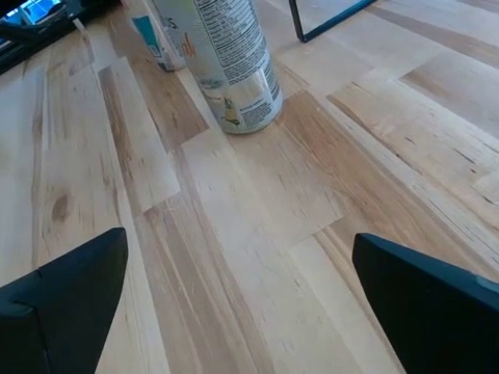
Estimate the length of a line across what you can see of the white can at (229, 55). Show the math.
Actual size ≈ 5.3 cm
Edge pixels: (192, 70), (265, 41)
Apparent size = √((265 − 192)² + (70 − 41)²) = 79 px
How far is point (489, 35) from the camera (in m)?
0.236
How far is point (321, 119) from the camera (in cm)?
24.9
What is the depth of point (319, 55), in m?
0.296
